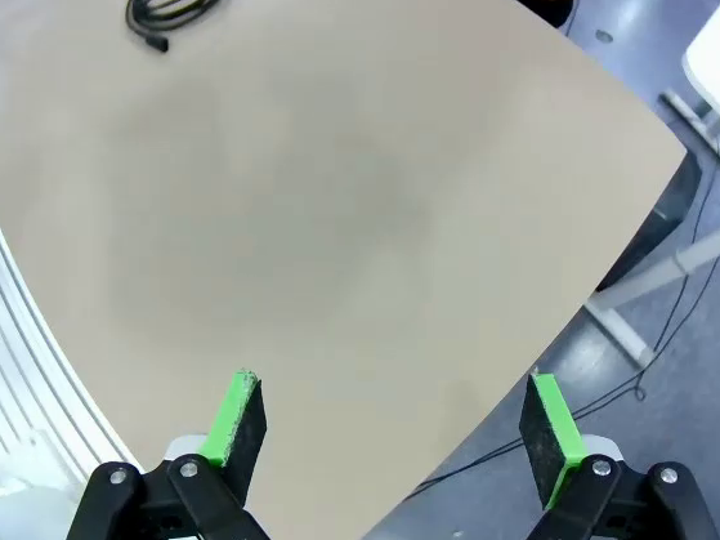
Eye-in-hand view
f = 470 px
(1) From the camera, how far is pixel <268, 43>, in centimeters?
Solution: 43.4cm
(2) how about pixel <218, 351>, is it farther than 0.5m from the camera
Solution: No
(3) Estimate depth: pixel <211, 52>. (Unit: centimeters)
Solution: 43.2cm
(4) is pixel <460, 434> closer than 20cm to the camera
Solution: No
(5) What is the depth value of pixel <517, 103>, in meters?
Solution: 0.419m
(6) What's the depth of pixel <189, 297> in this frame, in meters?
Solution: 0.360m
